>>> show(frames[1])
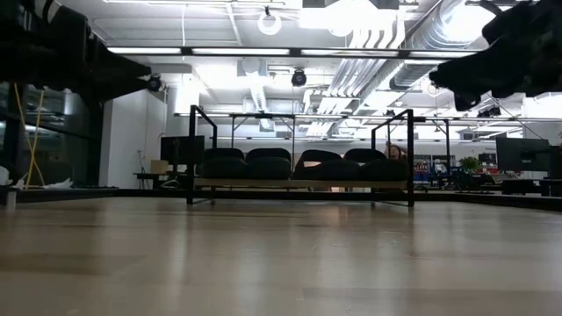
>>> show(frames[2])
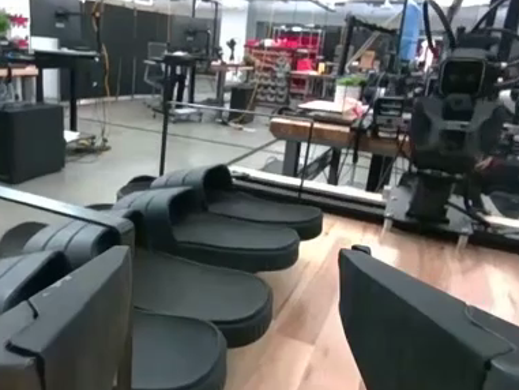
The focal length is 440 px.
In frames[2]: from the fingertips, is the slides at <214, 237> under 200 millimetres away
no
